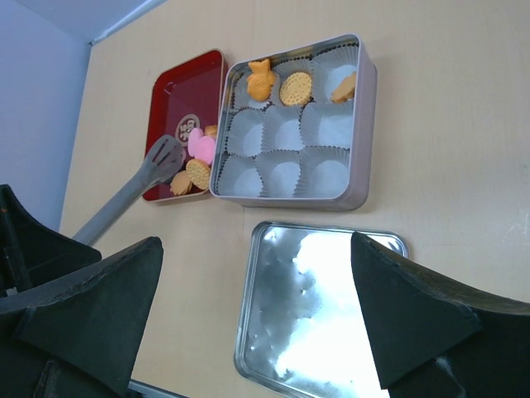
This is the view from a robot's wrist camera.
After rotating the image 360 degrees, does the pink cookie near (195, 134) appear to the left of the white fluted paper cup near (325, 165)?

Yes.

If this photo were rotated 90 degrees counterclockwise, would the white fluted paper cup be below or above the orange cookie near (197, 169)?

Above.

